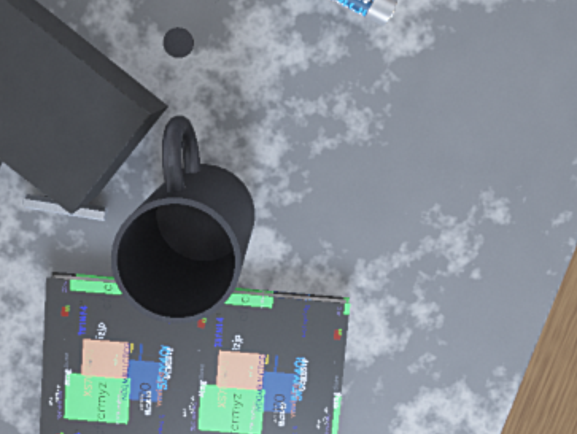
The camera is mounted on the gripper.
the spot at pixel [248, 290] camera distance: 0.449 metres
nearer item, the spot at pixel [412, 325] vs the box seen at [23, 85]: The box seen at [23, 85]
range to the coin seen at [178, 42]: 0.408 metres
nearest pick (the spot at pixel [16, 61], the mug seen at [185, 240]): The spot at pixel [16, 61]
range to the spot at pixel [253, 282]: 0.448 metres
farther-by the book seen at [191, 387] vs the spot at pixel [46, 29]: 0.090 metres
